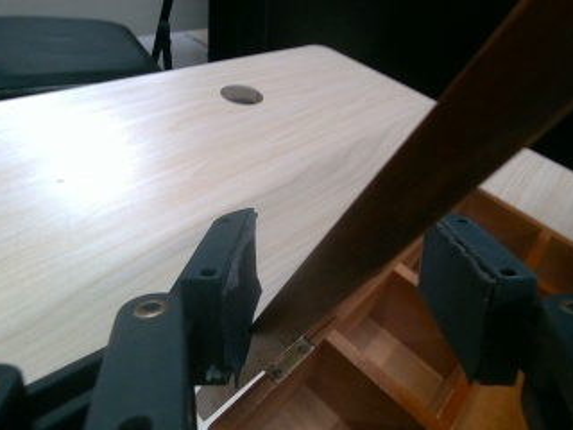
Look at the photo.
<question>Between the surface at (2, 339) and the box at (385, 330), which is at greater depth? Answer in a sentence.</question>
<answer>In terms of distance to the camera, between the surface at (2, 339) and the box at (385, 330) the larger belongs to the box at (385, 330).</answer>
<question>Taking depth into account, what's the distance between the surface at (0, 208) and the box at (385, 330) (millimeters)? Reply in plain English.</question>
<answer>Straight-line distance, the surface at (0, 208) to the box at (385, 330): 268 millimeters.</answer>
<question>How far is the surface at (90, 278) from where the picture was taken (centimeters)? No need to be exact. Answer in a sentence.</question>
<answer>The surface at (90, 278) has a depth from the camera of 24 centimeters.</answer>
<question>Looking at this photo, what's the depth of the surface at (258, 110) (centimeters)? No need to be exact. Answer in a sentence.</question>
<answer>The estimated depth of the surface at (258, 110) from the camera is 43 centimeters.</answer>
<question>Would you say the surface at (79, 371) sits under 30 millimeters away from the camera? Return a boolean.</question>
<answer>false</answer>
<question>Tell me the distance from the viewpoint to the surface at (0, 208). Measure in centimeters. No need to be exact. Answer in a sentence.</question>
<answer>Measured from the camera, the surface at (0, 208) is 26 centimeters away.</answer>
